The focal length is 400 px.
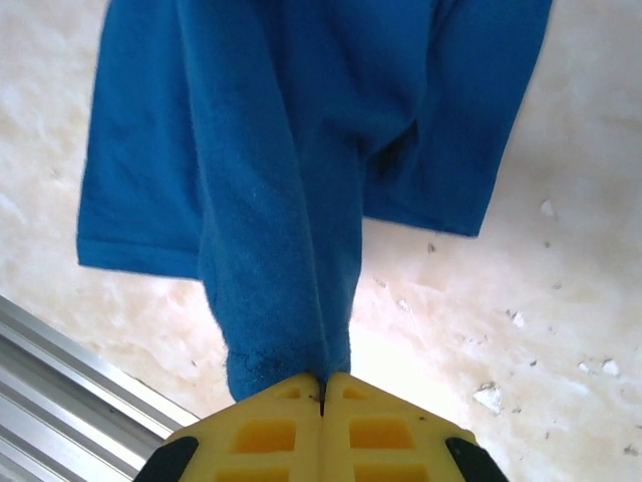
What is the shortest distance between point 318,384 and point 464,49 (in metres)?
0.159

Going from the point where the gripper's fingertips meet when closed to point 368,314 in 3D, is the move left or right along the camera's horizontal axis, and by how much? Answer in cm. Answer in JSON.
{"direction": "right", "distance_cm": 2.4}

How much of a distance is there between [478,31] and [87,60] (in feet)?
0.657

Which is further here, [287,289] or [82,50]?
[82,50]

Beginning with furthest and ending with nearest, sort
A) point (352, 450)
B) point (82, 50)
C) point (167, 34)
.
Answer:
point (82, 50), point (167, 34), point (352, 450)

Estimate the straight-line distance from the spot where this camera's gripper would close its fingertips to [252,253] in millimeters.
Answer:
42

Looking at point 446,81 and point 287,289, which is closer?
point 287,289

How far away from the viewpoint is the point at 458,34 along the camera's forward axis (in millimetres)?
172

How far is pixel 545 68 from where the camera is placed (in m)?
0.173

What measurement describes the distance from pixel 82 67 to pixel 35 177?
0.070 metres

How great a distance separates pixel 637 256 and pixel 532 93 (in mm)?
88

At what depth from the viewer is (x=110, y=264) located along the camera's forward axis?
0.225m

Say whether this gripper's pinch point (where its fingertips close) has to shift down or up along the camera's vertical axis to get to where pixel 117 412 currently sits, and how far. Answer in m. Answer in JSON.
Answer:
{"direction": "down", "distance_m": 0.068}

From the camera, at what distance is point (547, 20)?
6.60 inches

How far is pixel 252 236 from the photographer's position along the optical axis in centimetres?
11.0

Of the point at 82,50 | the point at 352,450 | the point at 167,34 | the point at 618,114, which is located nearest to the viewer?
the point at 352,450

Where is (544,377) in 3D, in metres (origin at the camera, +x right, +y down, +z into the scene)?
(0.110, 0.065, 0.192)

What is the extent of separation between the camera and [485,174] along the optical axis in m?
0.182

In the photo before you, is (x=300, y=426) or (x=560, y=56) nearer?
(x=300, y=426)

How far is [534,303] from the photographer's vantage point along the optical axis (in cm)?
18.8

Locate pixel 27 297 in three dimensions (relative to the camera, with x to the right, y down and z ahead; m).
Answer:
(-0.182, 0.033, 0.243)

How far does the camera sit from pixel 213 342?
22.3 centimetres

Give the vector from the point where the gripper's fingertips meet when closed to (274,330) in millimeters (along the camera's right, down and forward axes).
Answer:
(-13, -13, 9)

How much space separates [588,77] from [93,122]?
24.3cm

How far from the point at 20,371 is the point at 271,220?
0.801 ft

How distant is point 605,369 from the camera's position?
18.6 cm

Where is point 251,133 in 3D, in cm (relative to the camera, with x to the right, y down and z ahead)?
(-2.1, -3.4, 12.1)
